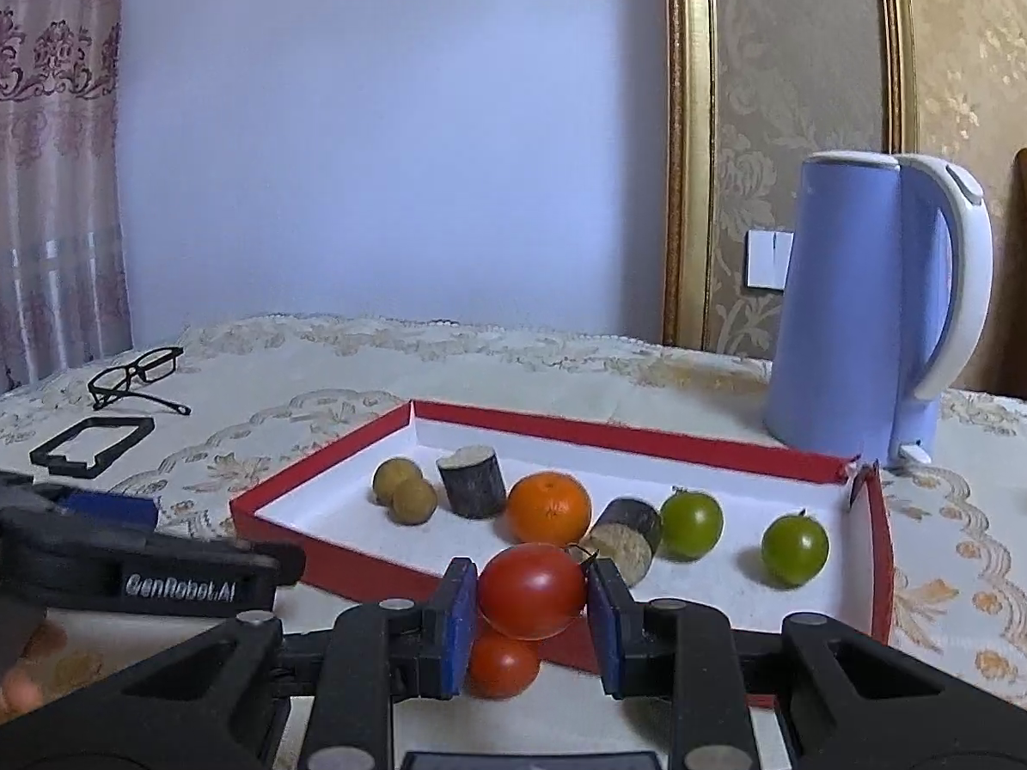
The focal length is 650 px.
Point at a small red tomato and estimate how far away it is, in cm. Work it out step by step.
Position in the image: (530, 590)
Opposite edges: (531, 543), (531, 639)
Size in pixels = 639 - 543 = 96 px
Actual size ~ 2.1 cm
Depth = focal length * actual size / size in pixels = 650 * 2.1 / 96 = 14.2 cm
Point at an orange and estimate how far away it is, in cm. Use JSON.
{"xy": [549, 505], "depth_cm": 32.8}
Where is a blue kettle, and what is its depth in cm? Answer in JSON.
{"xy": [889, 272], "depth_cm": 39.7}
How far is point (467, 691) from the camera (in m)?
0.238
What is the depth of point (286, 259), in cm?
120.3
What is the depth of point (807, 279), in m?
0.446
